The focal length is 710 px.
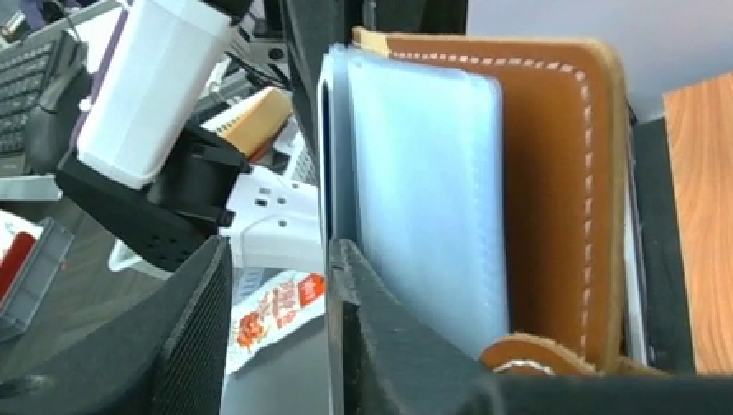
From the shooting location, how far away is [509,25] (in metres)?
0.72

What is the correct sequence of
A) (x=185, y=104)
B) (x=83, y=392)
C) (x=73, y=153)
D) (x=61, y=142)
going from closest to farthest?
(x=83, y=392)
(x=185, y=104)
(x=73, y=153)
(x=61, y=142)

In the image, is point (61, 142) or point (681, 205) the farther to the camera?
point (681, 205)

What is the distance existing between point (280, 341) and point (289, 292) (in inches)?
2.55

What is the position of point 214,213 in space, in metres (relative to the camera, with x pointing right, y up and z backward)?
(-0.105, -0.004, -0.485)

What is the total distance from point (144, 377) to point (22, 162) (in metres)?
0.61

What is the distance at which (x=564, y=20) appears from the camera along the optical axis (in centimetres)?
70.0

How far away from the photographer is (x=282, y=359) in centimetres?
79.1

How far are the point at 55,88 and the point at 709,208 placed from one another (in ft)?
1.81

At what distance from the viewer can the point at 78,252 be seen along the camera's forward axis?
139.99 inches

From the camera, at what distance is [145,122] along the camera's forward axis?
16.35 inches

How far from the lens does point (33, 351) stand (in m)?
3.15

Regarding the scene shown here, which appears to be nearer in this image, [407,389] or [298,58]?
[407,389]

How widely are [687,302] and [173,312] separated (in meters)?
0.55

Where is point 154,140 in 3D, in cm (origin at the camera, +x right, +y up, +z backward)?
(-13.1, 4.1, -42.6)

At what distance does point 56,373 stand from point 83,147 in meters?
0.40

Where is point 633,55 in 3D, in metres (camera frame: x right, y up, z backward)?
(0.264, 0.152, -0.717)

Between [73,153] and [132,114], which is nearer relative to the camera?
[132,114]

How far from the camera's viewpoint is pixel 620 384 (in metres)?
0.04

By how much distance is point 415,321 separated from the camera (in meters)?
0.10

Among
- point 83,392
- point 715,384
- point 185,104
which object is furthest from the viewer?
point 185,104

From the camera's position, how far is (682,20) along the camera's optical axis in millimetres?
677

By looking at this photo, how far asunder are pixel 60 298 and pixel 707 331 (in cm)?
329.9
